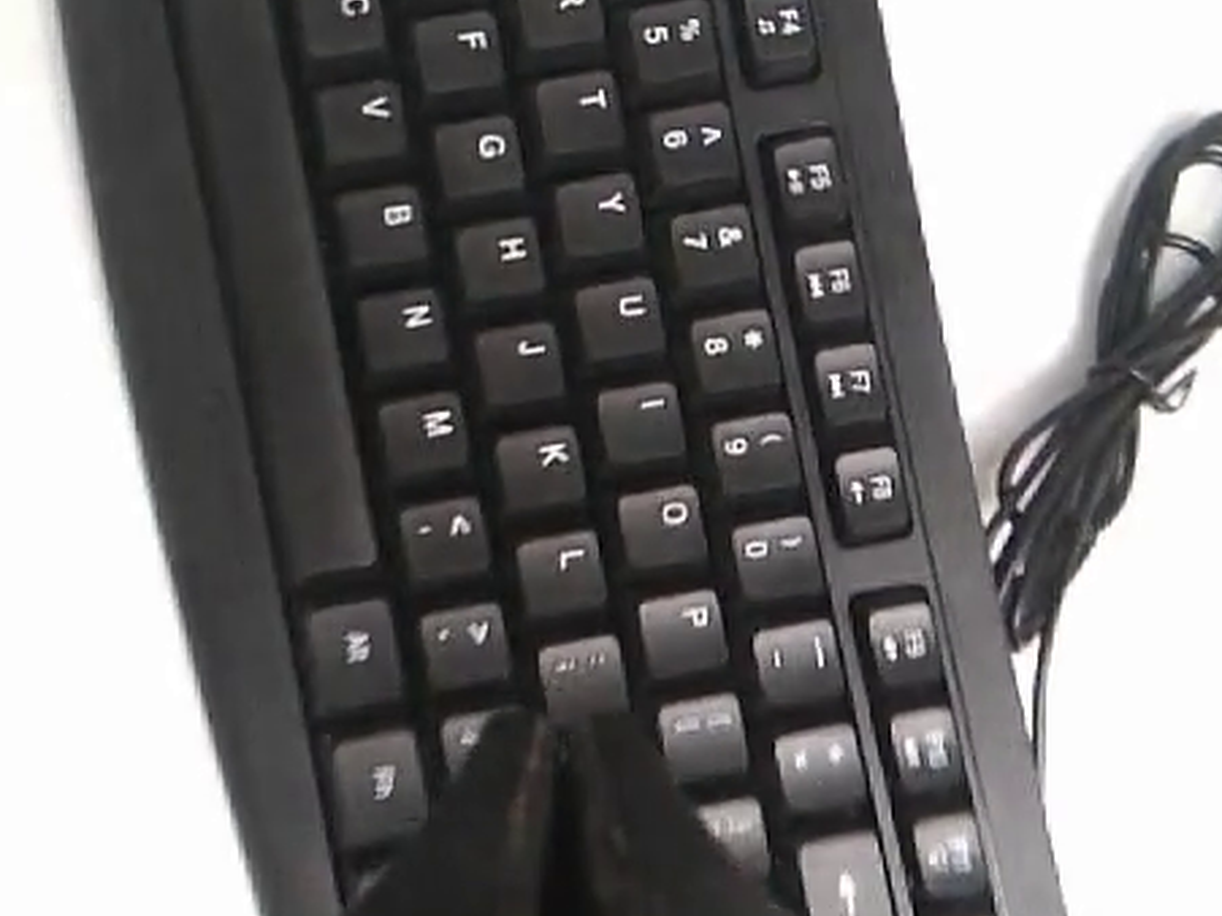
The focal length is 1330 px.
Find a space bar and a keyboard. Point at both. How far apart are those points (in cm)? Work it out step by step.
Space bar: at (256, 180), depth ≈ 23.3 cm
Keyboard: at (521, 283), depth ≈ 23.4 cm
Difference in the image plane ≈ 5.0 cm
Depth difference = 23.4 - 23.3 = 0.1 cm
Total distance = √(difference in the image plane² + depth difference²) = √(5.0² + 0.1²) = 5.0 cm
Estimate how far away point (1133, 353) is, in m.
0.256
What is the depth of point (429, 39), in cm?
23.4
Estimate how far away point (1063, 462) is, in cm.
25.1
